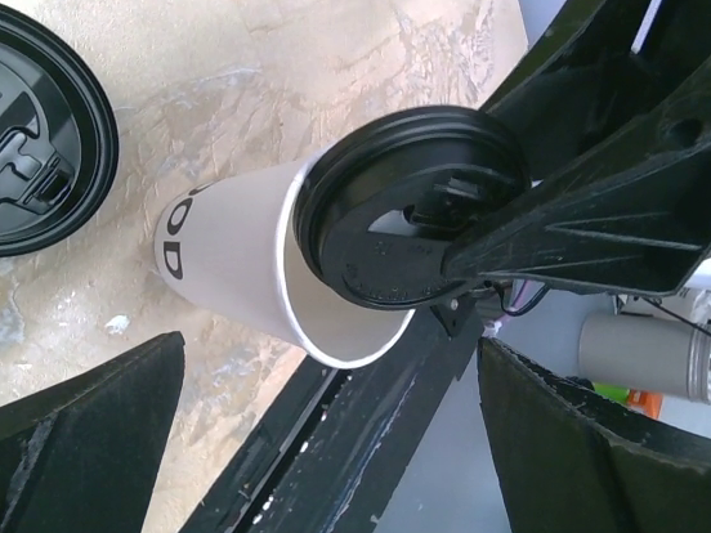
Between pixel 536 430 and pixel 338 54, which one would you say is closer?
pixel 536 430

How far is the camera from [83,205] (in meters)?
0.206

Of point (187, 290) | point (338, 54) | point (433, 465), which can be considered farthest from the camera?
point (433, 465)

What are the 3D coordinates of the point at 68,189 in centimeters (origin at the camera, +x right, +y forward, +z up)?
(-12.1, 21.0, 3.2)

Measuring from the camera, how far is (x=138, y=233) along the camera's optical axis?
0.792 ft

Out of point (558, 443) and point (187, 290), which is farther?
point (187, 290)

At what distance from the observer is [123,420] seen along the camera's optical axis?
10.8 cm

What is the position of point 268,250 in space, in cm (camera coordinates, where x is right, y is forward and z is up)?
(-2.9, 16.8, 0.5)

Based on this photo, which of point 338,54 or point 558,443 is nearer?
point 558,443

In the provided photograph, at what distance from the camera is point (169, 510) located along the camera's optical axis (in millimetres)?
261

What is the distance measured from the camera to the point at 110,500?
103 millimetres

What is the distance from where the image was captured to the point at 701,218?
0.504ft

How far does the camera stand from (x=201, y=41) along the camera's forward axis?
260 mm

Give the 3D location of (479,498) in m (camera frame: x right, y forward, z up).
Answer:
(0.128, 0.515, -0.240)

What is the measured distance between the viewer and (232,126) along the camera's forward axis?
27.8 centimetres

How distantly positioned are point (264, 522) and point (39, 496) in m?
0.258

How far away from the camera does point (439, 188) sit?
16.0 centimetres

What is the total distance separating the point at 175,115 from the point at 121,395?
0.599 ft

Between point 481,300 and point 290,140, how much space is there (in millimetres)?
262

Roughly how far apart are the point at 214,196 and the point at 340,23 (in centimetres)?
18.8

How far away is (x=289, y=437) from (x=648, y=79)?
0.272 meters

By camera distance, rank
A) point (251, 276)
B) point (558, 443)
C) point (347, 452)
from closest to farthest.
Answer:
point (558, 443), point (251, 276), point (347, 452)

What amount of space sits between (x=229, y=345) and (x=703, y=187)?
0.232 metres
